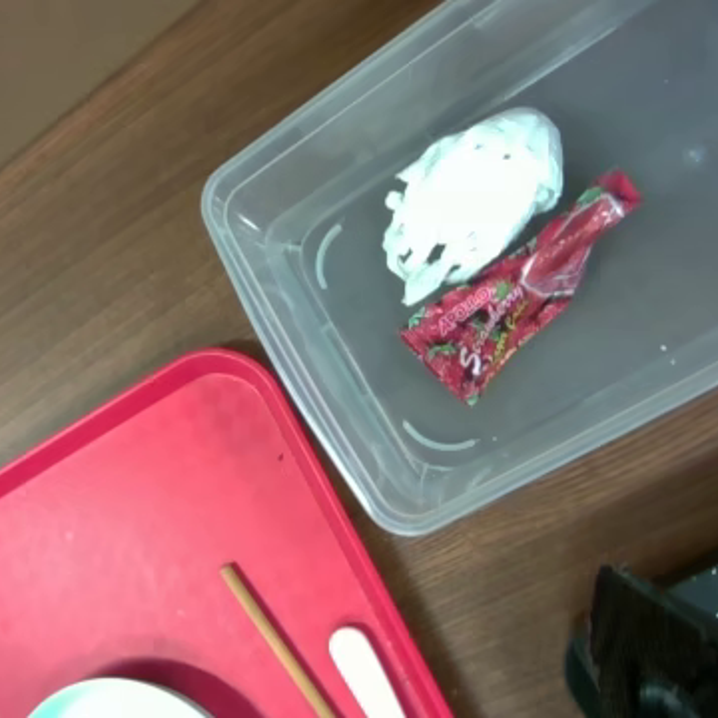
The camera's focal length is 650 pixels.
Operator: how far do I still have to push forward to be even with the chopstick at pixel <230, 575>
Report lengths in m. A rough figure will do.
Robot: About 0.22 m
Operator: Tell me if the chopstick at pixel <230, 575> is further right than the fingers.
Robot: Nope
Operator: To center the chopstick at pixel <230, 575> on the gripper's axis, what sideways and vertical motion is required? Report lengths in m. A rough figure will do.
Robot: 0.03 m left and 0.20 m down
